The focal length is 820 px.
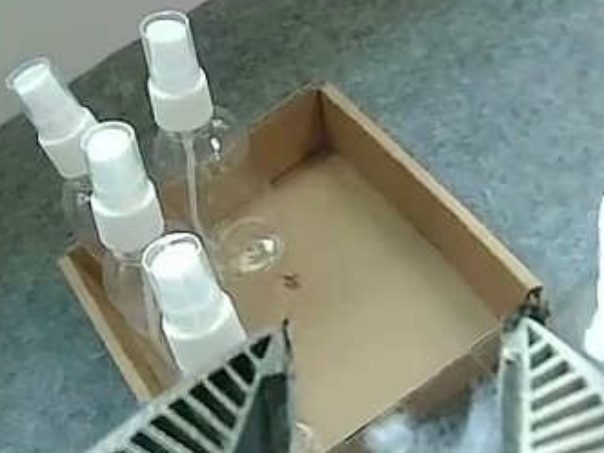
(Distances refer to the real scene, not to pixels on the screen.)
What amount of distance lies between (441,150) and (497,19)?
87mm

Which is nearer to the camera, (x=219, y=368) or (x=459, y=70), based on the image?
(x=219, y=368)

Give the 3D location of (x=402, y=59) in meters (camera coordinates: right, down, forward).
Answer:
(0.053, -0.087, 0.427)

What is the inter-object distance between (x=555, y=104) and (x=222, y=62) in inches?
7.05

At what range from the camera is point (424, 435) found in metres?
0.317

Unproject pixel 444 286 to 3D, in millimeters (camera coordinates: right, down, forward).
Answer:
(61, 26, 352)

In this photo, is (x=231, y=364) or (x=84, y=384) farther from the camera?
(x=84, y=384)

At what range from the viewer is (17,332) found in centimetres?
38.9

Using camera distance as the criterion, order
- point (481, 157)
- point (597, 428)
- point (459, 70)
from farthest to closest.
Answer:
point (459, 70) → point (481, 157) → point (597, 428)

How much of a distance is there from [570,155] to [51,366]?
0.256 m

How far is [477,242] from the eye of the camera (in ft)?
1.081

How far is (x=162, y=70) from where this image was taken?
1.041 feet

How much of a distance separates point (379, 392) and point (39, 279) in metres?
0.178

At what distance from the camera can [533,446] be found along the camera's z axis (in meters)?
0.100

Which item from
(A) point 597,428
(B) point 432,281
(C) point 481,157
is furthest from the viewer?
(C) point 481,157

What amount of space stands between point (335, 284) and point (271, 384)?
238mm

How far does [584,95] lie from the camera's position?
392 millimetres

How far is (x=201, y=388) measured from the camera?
11.9 cm

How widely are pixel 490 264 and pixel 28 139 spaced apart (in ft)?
0.873

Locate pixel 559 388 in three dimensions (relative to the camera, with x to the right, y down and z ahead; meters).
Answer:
(0.035, 0.022, 0.110)

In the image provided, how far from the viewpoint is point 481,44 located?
1.382ft

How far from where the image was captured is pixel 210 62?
456mm

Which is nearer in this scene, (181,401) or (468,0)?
(181,401)
